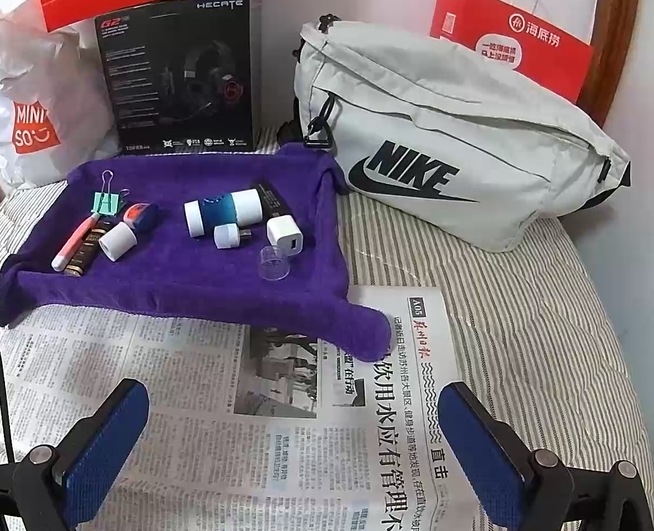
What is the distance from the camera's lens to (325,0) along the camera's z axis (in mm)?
372

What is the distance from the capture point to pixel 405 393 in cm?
24.2

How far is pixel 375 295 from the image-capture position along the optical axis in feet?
0.99

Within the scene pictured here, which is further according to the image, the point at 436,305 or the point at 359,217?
the point at 359,217

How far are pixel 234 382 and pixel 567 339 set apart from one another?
33.9cm

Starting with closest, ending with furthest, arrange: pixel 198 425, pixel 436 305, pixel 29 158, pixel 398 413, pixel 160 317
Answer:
pixel 198 425
pixel 398 413
pixel 160 317
pixel 436 305
pixel 29 158

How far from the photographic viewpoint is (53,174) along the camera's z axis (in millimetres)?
375

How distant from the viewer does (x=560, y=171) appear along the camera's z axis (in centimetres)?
27.7

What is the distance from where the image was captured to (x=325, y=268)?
0.27 m

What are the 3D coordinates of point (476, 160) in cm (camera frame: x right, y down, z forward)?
(15.0, -10.5, 30.4)

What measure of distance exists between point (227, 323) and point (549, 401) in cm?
30.3

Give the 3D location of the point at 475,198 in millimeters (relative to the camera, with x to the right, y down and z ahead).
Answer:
(153, -70, 322)

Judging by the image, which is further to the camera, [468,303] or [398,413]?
[468,303]

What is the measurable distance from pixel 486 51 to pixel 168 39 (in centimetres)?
39.8

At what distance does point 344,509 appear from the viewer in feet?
0.56

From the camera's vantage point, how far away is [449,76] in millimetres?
317

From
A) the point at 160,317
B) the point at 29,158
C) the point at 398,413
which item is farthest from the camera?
the point at 29,158

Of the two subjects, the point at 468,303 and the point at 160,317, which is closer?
the point at 160,317

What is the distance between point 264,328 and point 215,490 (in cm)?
13.5

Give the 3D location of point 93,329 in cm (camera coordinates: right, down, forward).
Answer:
(-20.8, 5.6, 24.8)

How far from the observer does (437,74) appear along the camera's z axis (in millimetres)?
318

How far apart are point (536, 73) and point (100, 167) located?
0.61 metres

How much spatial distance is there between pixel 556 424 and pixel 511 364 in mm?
76
